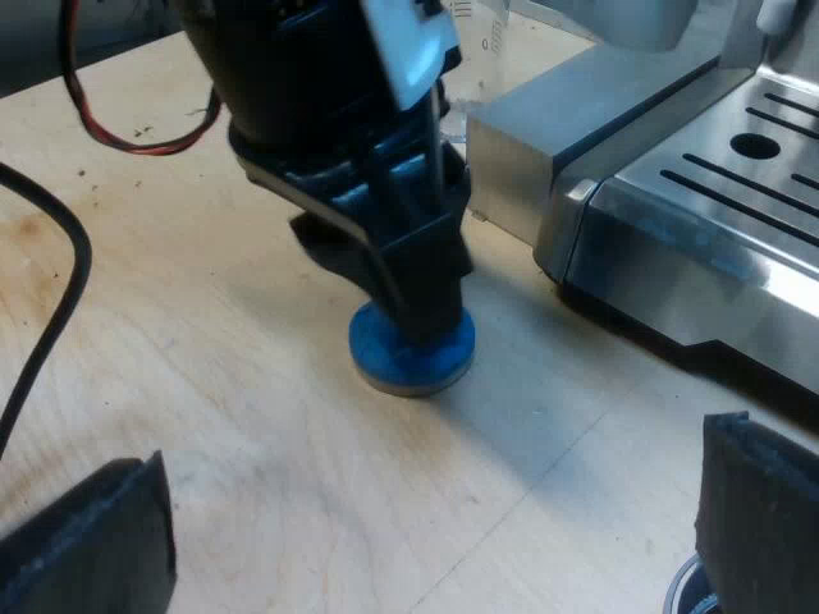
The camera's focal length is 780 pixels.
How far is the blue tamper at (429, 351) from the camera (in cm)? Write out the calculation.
Real size ~ 4.8 cm
Edges: (350, 346), (472, 354)
Size in the image = sqrt((472 - 350)**2 + (354 - 346)**2) = 122 px
Depth = focal length * real size / size in the image = 780 * 4.8 / 122 = 30.7 cm
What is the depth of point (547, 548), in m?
0.254
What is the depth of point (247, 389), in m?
0.306
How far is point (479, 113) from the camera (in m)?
0.352
